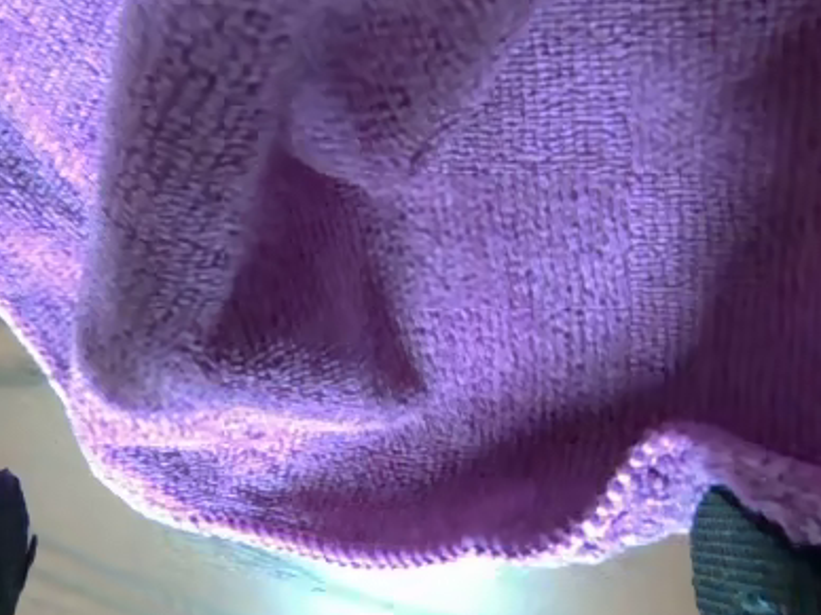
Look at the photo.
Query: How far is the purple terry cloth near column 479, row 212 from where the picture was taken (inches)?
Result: 4.3
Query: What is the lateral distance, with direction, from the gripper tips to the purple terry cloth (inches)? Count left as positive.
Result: -0.8
